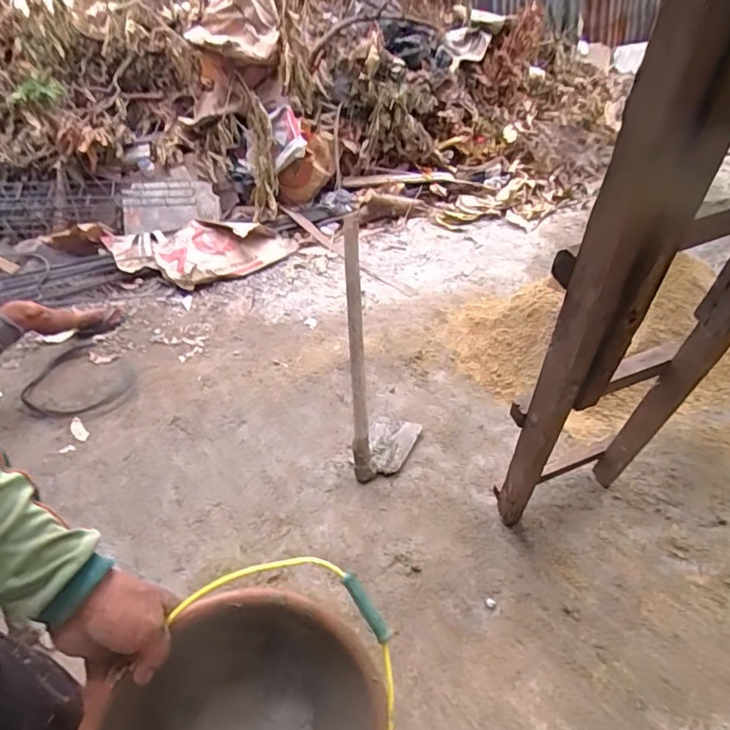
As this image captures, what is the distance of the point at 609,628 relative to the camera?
1.144m

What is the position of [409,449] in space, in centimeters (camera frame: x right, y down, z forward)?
(14.6, 27.5, 168.3)

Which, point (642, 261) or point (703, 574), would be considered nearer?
point (642, 261)

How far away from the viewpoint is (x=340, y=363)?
2104 millimetres

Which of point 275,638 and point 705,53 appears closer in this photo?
point 705,53

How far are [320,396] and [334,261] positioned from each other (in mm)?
1072

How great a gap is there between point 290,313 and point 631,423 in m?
1.633

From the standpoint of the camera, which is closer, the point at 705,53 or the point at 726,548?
the point at 705,53

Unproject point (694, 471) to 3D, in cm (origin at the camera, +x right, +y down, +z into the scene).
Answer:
(93.7, 30.2, 147.2)

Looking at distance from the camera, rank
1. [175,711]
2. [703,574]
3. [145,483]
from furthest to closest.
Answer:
[145,483], [703,574], [175,711]

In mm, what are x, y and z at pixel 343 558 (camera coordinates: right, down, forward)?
(-59, 517, 1382)

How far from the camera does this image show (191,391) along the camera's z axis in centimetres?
205.7

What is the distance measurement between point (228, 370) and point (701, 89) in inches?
74.54

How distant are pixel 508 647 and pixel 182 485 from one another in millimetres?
1079

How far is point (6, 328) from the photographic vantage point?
6.574 feet

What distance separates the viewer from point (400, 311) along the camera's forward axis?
2385 millimetres

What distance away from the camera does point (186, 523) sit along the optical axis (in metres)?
1.549

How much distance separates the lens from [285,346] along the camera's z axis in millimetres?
2223

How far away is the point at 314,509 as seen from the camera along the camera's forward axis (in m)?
1.535

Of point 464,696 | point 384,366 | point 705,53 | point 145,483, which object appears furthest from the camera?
point 384,366

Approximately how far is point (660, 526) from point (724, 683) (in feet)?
1.223

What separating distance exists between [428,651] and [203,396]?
1.267 m

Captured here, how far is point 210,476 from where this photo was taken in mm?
1688
